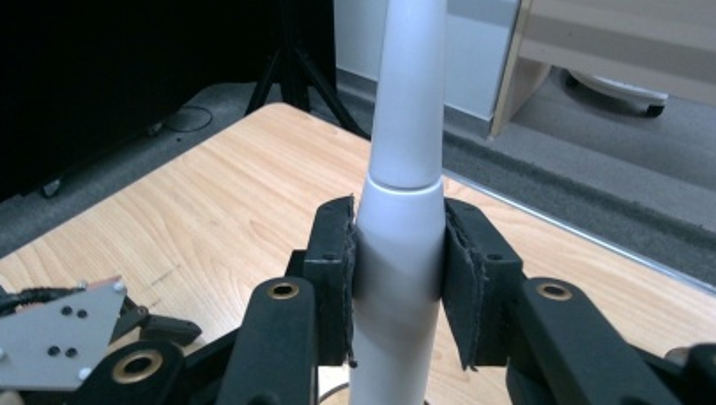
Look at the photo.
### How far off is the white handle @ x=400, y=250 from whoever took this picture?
Close to 0.3 feet.

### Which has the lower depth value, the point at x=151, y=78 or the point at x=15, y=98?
Closer: the point at x=15, y=98

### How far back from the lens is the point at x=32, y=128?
I'd estimate 3.9 feet.

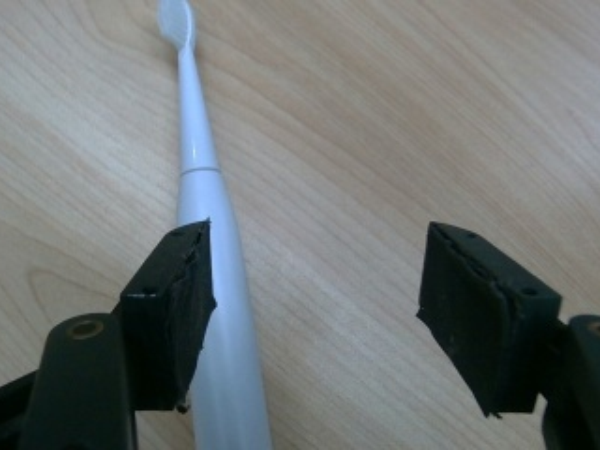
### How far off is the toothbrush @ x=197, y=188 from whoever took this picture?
Close to 0.5 feet.

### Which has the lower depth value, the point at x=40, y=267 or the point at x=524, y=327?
Closer: the point at x=524, y=327

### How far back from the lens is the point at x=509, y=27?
I'd estimate 0.7 feet.

